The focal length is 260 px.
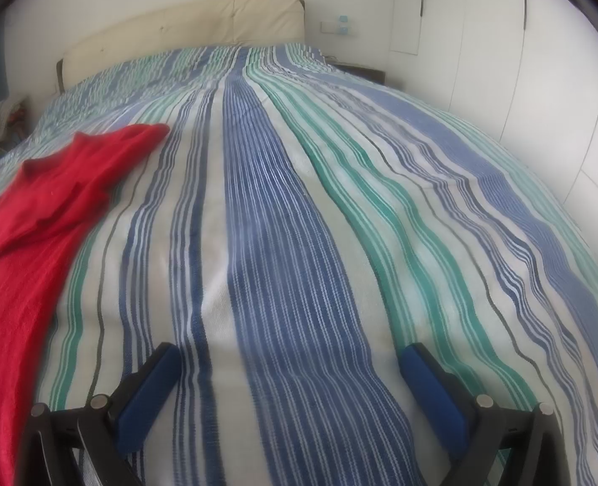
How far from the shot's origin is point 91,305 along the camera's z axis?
93 millimetres

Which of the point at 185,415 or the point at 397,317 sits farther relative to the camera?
the point at 397,317

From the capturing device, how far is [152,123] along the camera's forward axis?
279 mm

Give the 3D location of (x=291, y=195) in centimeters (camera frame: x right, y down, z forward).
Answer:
(-0.5, -3.0, 15.9)

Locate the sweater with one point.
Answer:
[18, 243]

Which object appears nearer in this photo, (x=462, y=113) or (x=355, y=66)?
(x=462, y=113)

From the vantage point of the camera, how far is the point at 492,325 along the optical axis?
0.300ft

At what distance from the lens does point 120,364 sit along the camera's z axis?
75 mm

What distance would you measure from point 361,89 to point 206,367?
1.442ft

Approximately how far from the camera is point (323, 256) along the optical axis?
0.388 feet

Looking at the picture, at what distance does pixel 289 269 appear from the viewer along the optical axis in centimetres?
11.2

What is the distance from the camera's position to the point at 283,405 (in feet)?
0.233

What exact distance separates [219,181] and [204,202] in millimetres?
26

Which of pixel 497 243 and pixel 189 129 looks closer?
pixel 497 243

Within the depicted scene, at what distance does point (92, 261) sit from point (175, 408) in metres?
0.099

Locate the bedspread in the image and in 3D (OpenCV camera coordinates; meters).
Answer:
[287, 243], at (-0.006, 0.000, 0.125)

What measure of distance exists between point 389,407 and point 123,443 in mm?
83

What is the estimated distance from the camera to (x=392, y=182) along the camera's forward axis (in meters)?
0.172

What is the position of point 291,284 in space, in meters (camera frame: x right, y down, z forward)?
(-0.003, 0.017, 0.106)

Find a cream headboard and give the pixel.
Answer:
(186, 28)
